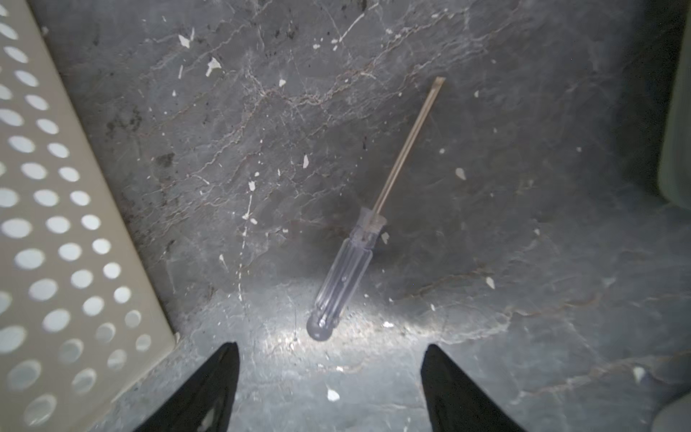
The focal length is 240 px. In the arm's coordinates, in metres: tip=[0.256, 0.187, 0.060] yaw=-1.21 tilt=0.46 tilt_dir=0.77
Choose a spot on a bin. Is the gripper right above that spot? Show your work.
Bin: pixel (56, 224)
Where the gripper would land: (356, 303)
Offset right in the picture ≈ -0.153 m
Offset up in the picture ≈ 0.044 m
Picture right, in the arm's axes = (cos(yaw), sin(yaw)) = (cos(-1.21), sin(-1.21)) = (0.353, -0.936)
Picture up, in the arm's axes = (-sin(yaw), cos(yaw)) = (0.936, 0.353)
Move = offset right × picture right + offset up × picture up = -0.153 × (0.353, -0.936) + 0.044 × (0.936, 0.353) = (-0.013, 0.159) m
Target = tip + move = (0.256, 0.187) + (-0.013, 0.159) = (0.243, 0.346) m
Length of the move = √((-0.013)² + 0.159²) = 0.160 m
Lined up (within 0.02 m)? 0.160 ≥ 0.02, so no
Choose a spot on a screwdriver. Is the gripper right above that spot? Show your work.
Screwdriver: pixel (344, 276)
Where the gripper would land: (356, 303)
Offset right in the picture ≈ -0.007 m
Offset up in the picture ≈ 0.015 m
Picture right, in the arm's axes = (cos(yaw), sin(yaw)) = (cos(-1.21), sin(-1.21)) = (0.353, -0.936)
Picture up, in the arm's axes = (-sin(yaw), cos(yaw)) = (0.936, 0.353)
Move = offset right × picture right + offset up × picture up = -0.007 × (0.353, -0.936) + 0.015 × (0.936, 0.353) = (0.012, 0.012) m
Target = tip + move = (0.256, 0.187) + (0.012, 0.012) = (0.268, 0.199) m
Length of the move = √(0.012² + 0.012²) = 0.017 m
Lined up (within 0.02 m)? 0.017 < 0.02, so yes
